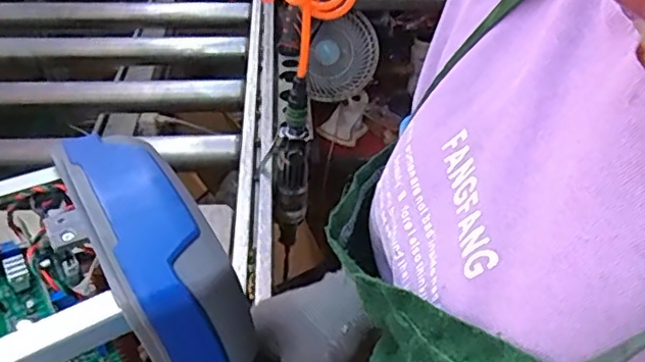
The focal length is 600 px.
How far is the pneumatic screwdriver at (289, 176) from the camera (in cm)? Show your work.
Edges: (294, 77), (287, 255)
Actual span across the line of sight ≈ 22.2 cm
Span in the image = sqrt((294 - 287)^2 + (255 - 77)^2) = 178 px
Distance = focal length * actual span / span in the image = 600 * 22.2 / 178 = 74.8 cm
